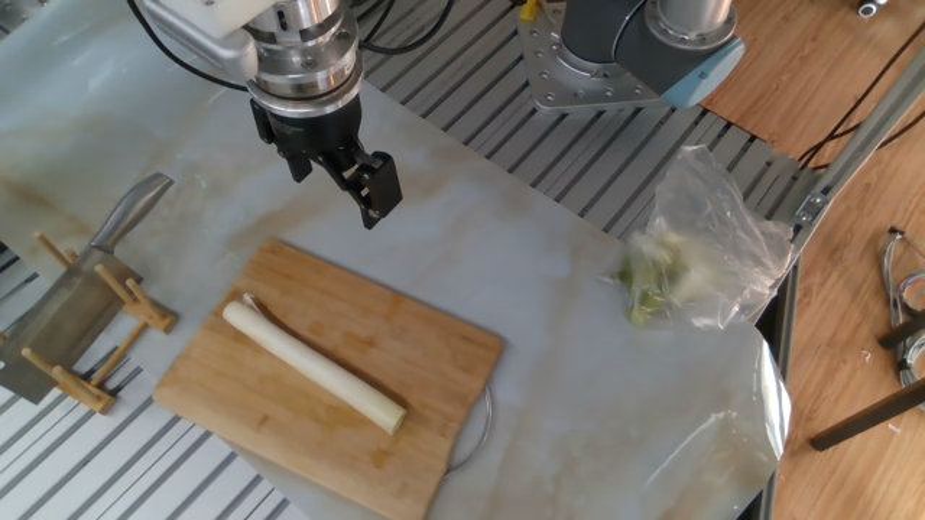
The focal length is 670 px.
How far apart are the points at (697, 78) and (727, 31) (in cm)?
6.5
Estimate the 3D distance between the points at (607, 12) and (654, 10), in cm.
8.1
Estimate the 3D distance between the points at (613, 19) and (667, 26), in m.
0.099
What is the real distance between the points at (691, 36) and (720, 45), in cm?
4.2
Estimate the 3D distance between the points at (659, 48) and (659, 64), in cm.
2.5
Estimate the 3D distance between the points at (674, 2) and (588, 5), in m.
0.153
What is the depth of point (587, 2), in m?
0.916
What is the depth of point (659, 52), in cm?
85.8
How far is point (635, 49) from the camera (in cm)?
89.9
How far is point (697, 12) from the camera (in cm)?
78.8
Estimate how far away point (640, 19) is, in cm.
88.5
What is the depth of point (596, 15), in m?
0.922
